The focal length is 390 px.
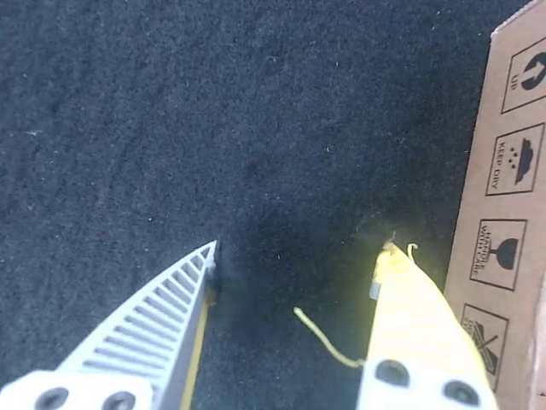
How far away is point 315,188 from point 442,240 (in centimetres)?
5.5

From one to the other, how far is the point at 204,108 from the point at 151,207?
0.141 feet

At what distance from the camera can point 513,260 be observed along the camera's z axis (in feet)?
0.36

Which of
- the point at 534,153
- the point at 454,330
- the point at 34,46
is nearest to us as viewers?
the point at 454,330

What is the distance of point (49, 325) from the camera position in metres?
0.14

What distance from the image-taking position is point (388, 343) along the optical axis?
0.08 m

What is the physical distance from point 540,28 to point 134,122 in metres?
0.14

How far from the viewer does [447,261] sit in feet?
0.51

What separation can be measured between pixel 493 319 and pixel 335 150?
7.7 centimetres

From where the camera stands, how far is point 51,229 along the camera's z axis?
0.474 ft

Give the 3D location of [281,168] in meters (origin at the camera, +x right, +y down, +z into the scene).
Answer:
(0.007, -0.012, 0.151)

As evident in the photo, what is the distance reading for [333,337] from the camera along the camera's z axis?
0.15m

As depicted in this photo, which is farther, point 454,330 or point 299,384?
point 299,384

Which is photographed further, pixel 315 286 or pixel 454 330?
pixel 315 286

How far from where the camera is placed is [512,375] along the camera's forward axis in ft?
0.34

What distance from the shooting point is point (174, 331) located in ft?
0.31

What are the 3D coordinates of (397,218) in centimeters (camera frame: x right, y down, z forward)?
(5.3, 0.8, 15.4)

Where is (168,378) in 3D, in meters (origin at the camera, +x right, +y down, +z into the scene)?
(-0.019, 0.037, 0.080)

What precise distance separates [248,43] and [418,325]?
0.12 metres

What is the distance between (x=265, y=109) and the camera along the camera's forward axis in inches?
5.97

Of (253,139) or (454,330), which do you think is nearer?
(454,330)

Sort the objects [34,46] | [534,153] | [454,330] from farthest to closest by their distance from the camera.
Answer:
1. [34,46]
2. [534,153]
3. [454,330]

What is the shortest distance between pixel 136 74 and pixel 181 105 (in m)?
0.02
